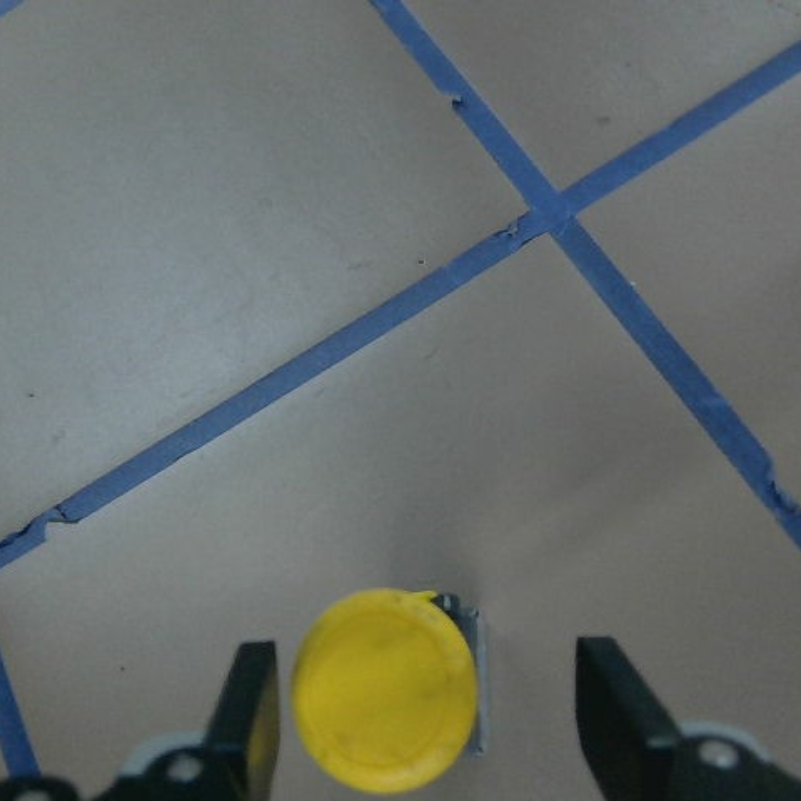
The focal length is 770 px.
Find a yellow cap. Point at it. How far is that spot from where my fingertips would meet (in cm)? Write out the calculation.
Where the fingertips would meet: at (426, 685), depth ≈ 16.0 cm
Yellow cap: at (384, 675), depth ≈ 15.3 cm
Ahead = object depth - fingertip depth = 15.3 - 16.0 = -0.7 cm
Right of the fingertips ≈ -0.9 cm
Down from the fingertips ≈ -0.4 cm
Straight-line distance = √(ahead² + right² + down²) = √((-0.7)² + (-0.9)² + (-0.4)²) = 1.2 cm
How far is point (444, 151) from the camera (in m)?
0.277
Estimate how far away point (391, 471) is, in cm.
24.7
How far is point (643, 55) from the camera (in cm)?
26.9
